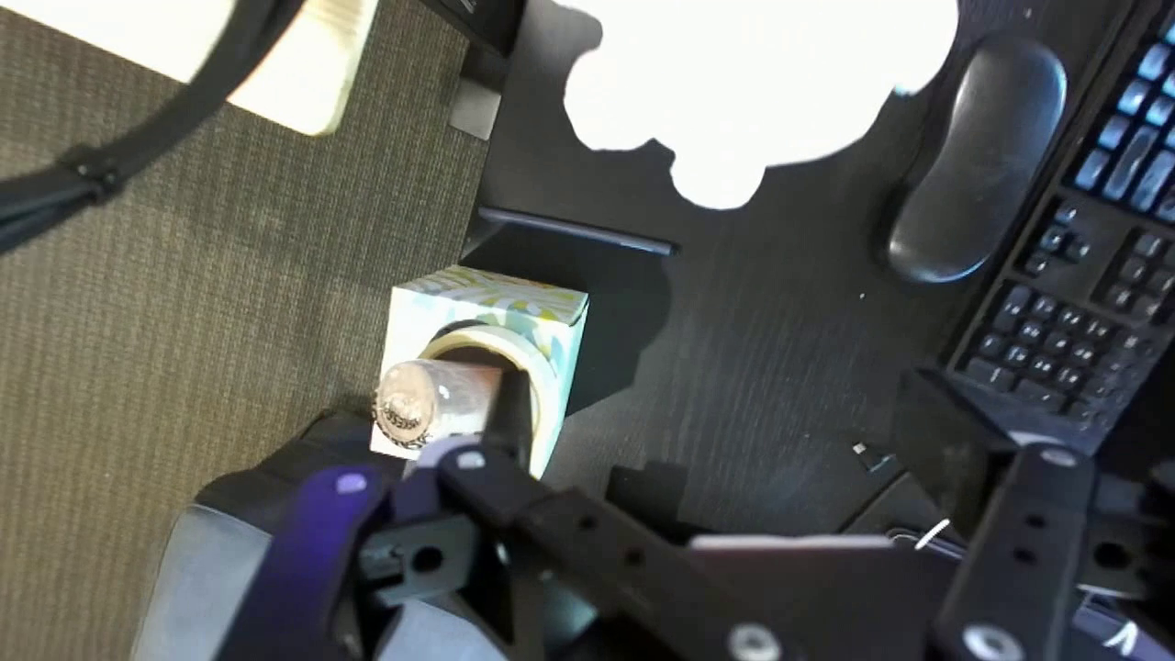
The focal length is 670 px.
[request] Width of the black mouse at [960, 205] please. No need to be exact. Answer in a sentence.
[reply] Measured across, the black mouse at [960, 205] comes to 0.07m.
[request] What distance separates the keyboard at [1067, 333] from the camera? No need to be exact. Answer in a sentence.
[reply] The keyboard at [1067, 333] has a depth from the camera of 0.48m.
